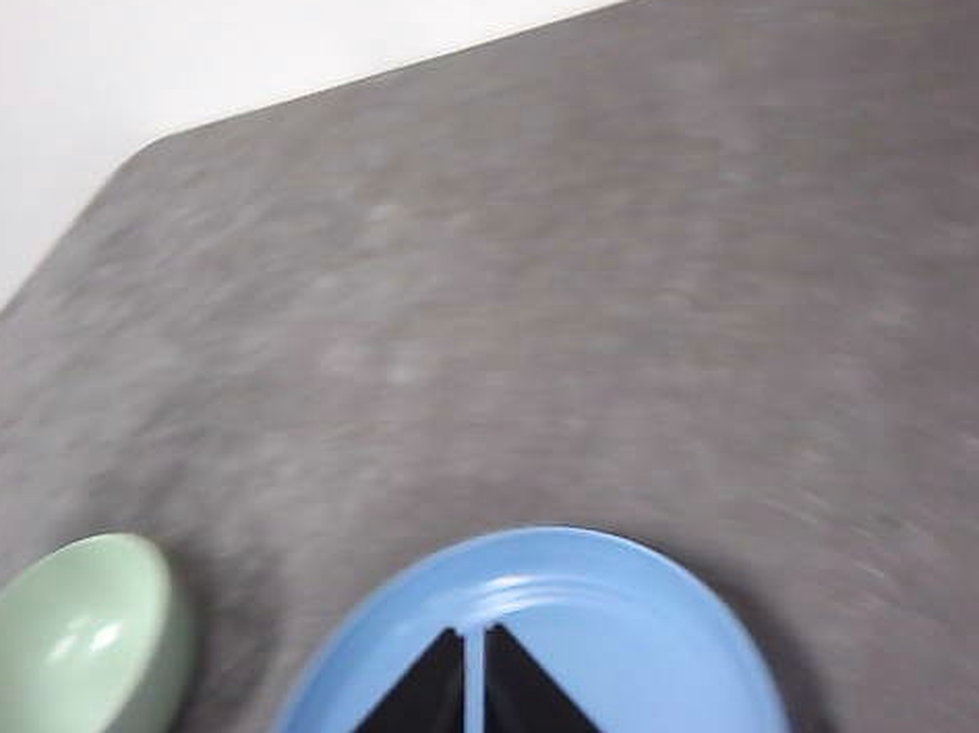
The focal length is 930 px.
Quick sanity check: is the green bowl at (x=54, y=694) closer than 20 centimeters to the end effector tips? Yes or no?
No

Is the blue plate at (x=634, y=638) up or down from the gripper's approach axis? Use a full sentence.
For pointing at the blue plate at (x=634, y=638), the required vertical shift in the gripper's own frame is down.

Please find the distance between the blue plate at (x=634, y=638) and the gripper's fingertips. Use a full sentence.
Right now, the blue plate at (x=634, y=638) is 0.241 meters from the gripper tips.

